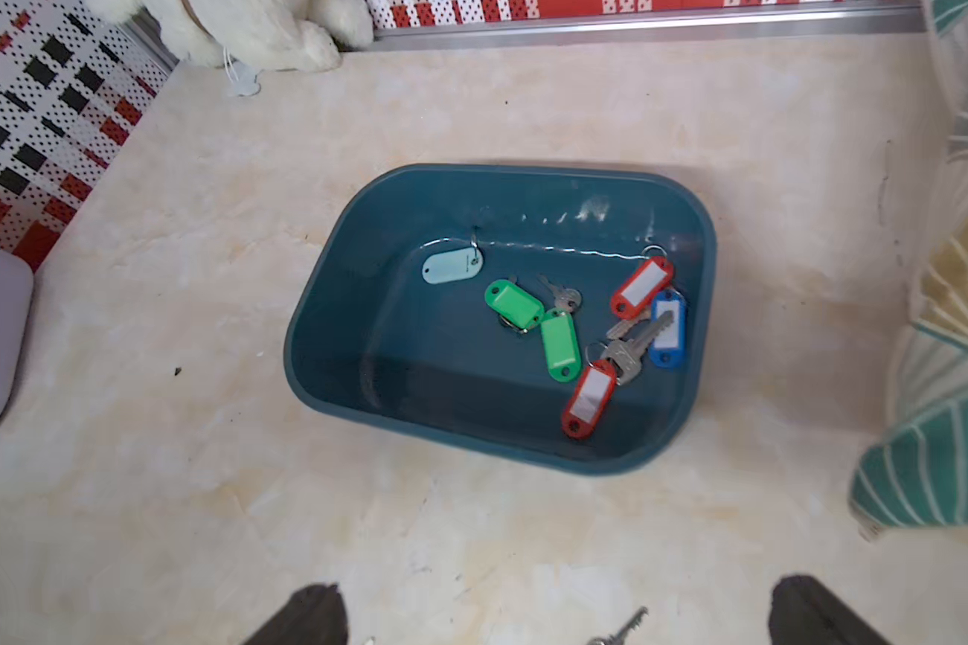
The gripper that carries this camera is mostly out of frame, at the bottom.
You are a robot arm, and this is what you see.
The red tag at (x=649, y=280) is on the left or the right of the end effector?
Right.
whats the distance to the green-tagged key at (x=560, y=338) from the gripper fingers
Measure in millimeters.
~237 mm.
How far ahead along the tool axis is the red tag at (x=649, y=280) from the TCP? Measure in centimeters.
~25 cm.
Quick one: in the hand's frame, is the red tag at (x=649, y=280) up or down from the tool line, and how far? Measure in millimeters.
28 mm down.
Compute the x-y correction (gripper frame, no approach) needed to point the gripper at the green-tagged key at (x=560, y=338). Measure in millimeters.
2 mm right, 59 mm down.
